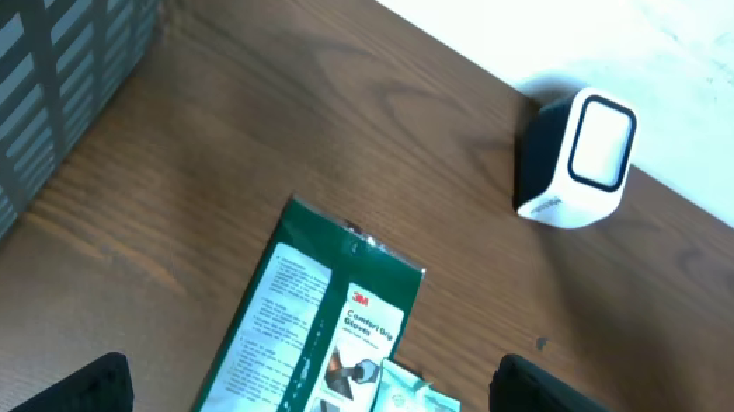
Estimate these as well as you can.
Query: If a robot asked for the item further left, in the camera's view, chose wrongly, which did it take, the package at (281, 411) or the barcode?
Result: The barcode
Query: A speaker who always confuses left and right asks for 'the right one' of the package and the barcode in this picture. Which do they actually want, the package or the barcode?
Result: The package
